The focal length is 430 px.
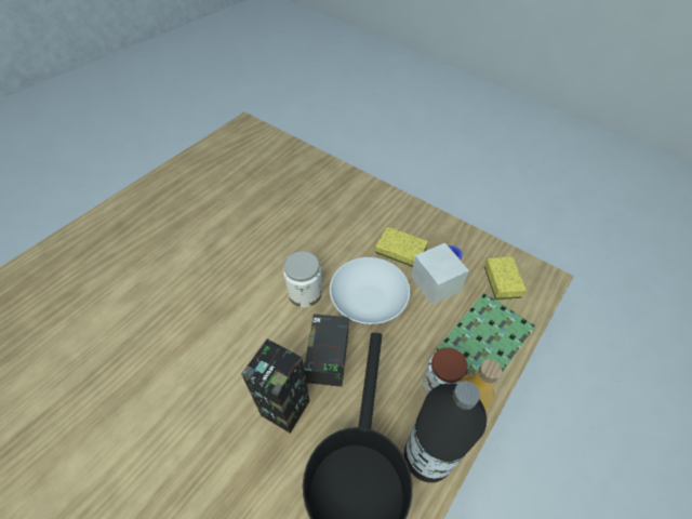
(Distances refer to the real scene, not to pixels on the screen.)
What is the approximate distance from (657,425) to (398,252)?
1.307 metres

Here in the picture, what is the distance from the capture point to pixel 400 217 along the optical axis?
3.726 ft

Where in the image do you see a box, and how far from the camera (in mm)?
[327,350], 831 mm

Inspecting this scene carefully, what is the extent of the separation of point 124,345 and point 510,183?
2.092m

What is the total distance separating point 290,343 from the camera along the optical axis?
2.987 feet

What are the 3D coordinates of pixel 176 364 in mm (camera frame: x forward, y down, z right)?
(880, 217, -348)

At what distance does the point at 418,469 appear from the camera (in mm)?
711

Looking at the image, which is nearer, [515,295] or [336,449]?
[336,449]

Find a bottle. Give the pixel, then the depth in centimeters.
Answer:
(444,430), 56.0 centimeters

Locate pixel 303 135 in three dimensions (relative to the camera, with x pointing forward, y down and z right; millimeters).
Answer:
(2616, -756, -261)

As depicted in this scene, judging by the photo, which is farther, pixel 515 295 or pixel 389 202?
pixel 389 202

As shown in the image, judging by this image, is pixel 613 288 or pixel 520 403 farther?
pixel 613 288

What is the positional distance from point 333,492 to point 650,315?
174.8cm

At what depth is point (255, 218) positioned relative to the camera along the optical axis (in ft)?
3.712

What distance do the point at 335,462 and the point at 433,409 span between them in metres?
0.283

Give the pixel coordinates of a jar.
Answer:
[303, 279]

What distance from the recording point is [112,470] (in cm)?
75.7

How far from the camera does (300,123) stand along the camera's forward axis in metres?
2.691

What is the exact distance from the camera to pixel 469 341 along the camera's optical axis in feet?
2.965

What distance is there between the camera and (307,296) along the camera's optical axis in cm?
92.6
